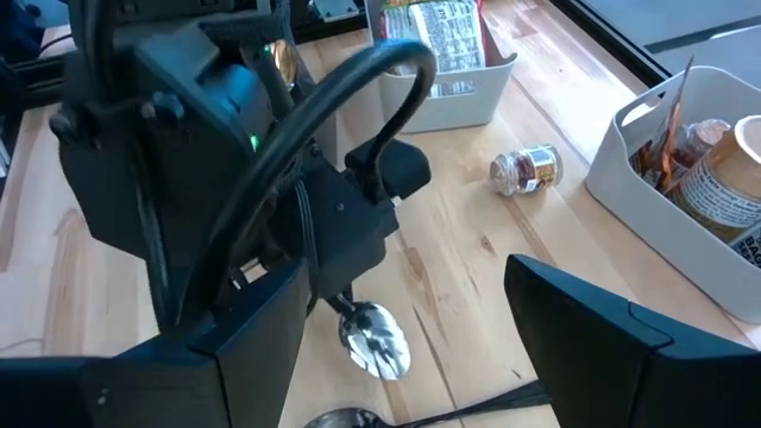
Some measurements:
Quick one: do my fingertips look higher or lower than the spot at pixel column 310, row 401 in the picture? The fingertips are higher in the picture.
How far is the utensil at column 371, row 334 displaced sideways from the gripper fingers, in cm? Roughly 1.6 cm to the left.
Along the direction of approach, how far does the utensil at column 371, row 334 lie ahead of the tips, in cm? It's 12.8 cm.
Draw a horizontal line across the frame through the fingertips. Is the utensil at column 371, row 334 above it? No.
